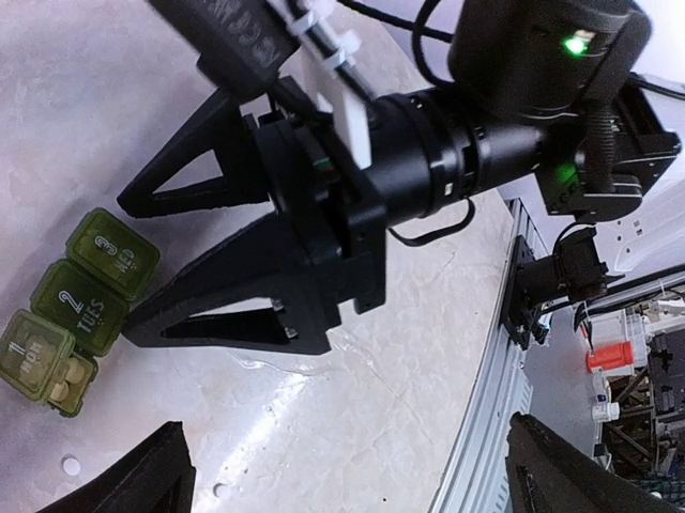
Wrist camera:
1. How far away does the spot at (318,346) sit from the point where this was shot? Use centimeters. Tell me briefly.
The z-distance from the camera to the spot at (318,346) is 14.9 cm.
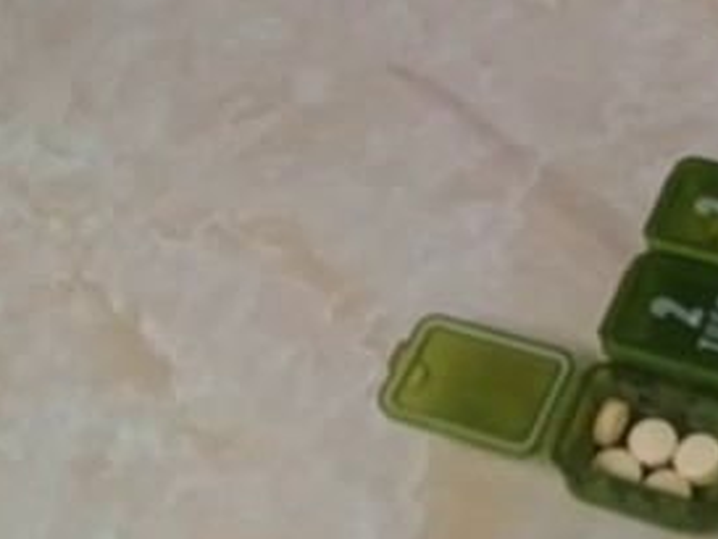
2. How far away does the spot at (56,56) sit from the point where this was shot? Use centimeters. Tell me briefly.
The z-distance from the camera to the spot at (56,56) is 44.5 cm.
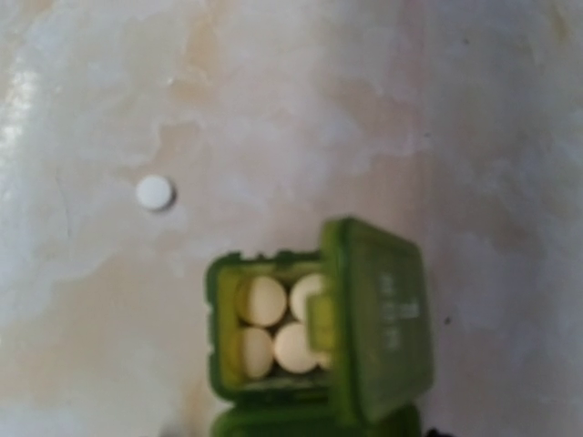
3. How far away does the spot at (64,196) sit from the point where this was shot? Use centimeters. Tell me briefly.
The z-distance from the camera to the spot at (64,196) is 10.6 cm.
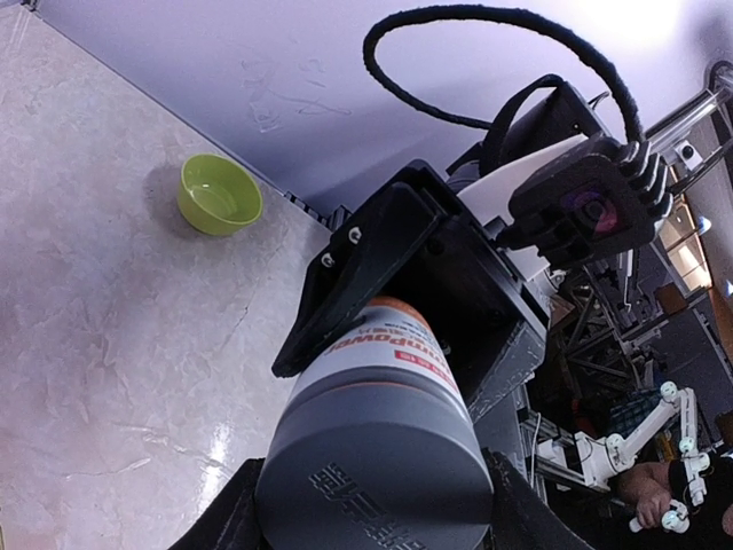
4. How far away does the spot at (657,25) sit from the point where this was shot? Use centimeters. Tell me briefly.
The z-distance from the camera to the spot at (657,25) is 45.6 cm.
